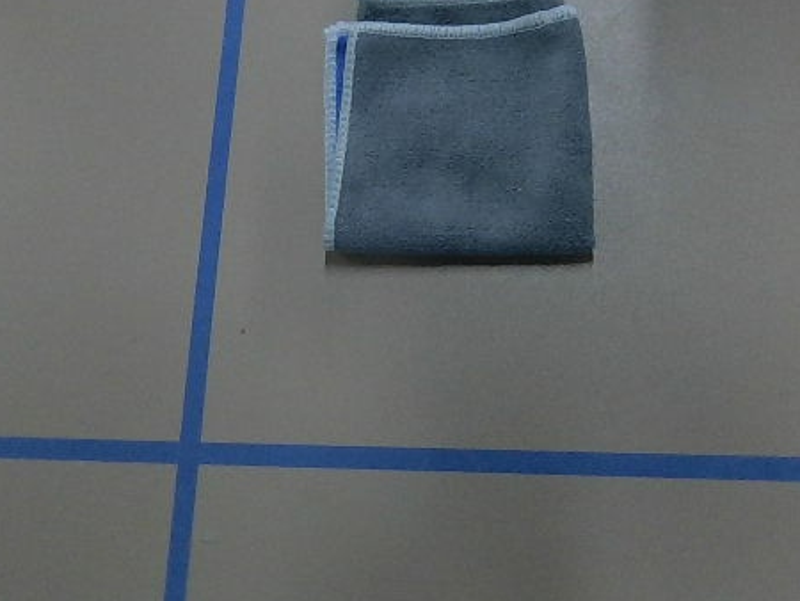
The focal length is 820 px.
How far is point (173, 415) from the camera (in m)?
0.385
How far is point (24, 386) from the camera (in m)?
0.398
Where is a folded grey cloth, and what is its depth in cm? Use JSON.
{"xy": [461, 132], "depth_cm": 38.9}
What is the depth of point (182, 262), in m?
0.403
